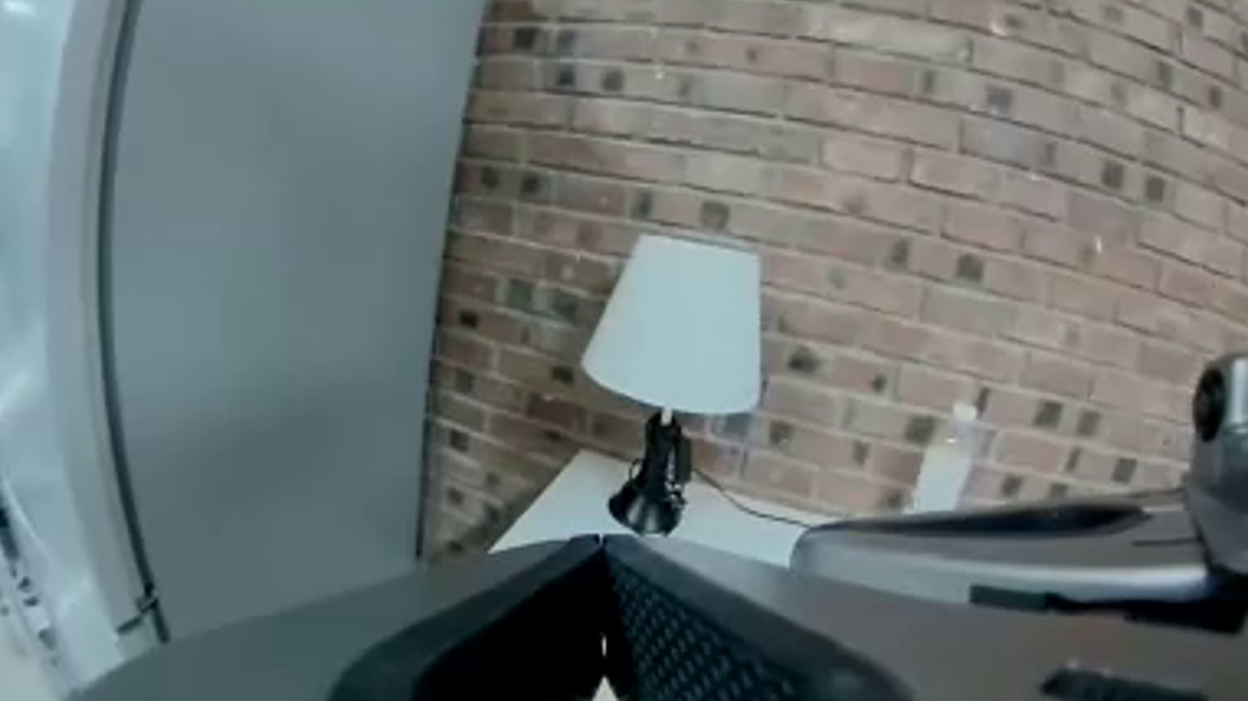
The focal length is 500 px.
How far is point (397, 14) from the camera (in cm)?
53.2
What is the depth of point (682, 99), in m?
0.68
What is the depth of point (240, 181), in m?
0.40
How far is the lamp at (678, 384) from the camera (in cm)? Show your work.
Real size ~ 17.4 cm
Opposite edges: (601, 384), (758, 384)
Size in pixels = 758 - 601 = 157 px
Depth = focal length * real size / size in pixels = 500 * 17.4 / 157 = 55.4 cm
